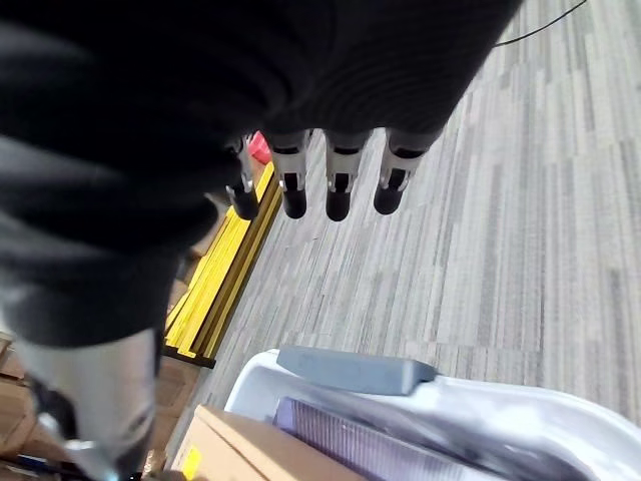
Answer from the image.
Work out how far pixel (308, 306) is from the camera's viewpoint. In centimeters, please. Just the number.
121.6
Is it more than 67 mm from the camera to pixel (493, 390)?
yes
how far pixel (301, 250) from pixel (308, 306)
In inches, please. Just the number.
13.1
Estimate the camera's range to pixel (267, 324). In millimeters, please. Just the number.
1403
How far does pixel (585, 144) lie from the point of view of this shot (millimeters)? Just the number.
687
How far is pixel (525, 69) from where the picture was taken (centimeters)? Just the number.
91.0
